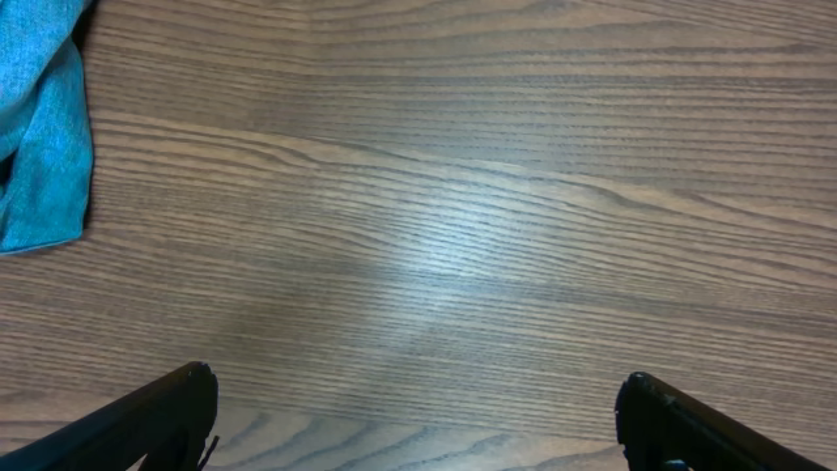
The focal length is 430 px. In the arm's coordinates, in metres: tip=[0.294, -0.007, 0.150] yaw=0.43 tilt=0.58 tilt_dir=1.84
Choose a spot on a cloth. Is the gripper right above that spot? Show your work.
Cloth: pixel (45, 124)
Going straight down, the gripper lands at: (389, 324)
Offset right in the picture ≈ -0.185 m
Offset up in the picture ≈ 0.106 m
Picture right, in the arm's axes = (cos(yaw), sin(yaw)) = (cos(0.43), sin(0.43)) = (0.909, 0.417)
Picture up, in the arm's axes = (-sin(yaw), cos(yaw)) = (-0.417, 0.909)
Move = offset right × picture right + offset up × picture up = -0.185 × (0.909, 0.417) + 0.106 × (-0.417, 0.909) = (-0.212, 0.019) m
New position = tip + move = (0.294, -0.007) + (-0.212, 0.019) = (0.082, 0.012) m
Distance to move = √((-0.212)² + 0.019²) = 0.213 m
Lined up (within 0.02 m)? 0.213 ≥ 0.02, so no
